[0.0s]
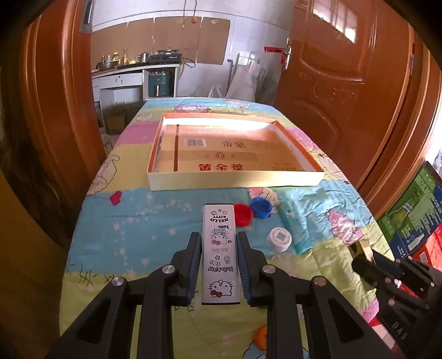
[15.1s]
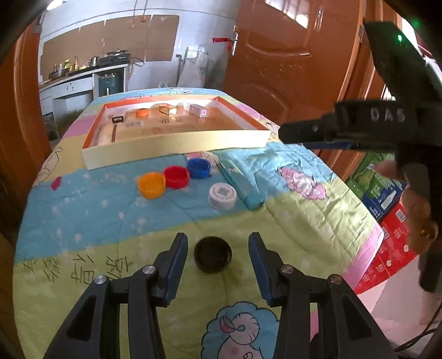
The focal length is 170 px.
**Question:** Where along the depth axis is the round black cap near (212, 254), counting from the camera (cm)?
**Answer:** 13.1cm

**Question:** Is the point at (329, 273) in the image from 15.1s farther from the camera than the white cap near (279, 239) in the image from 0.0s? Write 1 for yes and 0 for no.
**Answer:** 0

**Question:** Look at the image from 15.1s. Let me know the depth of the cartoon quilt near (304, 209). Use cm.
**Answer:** 19.5cm

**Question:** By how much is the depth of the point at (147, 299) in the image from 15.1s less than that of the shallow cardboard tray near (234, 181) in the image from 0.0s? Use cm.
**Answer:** 18.8cm

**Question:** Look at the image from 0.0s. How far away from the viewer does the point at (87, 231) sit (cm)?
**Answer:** 16.3cm

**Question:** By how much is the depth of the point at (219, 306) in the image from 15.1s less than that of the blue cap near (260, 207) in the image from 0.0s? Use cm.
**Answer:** 11.8cm

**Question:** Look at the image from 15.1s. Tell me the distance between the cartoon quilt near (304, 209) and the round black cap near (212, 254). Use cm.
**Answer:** 13.3cm

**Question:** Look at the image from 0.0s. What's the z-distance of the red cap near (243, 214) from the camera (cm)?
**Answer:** 21.5cm

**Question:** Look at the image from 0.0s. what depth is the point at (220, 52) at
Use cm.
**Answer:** 152.7cm

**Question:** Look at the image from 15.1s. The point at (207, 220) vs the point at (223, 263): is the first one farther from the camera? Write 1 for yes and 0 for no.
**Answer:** 1

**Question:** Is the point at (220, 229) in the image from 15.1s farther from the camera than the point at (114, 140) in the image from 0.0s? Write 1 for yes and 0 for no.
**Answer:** 0

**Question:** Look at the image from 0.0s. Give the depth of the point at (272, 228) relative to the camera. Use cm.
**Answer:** 21.2cm

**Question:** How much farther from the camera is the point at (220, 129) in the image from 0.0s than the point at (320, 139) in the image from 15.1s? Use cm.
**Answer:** 27.4cm

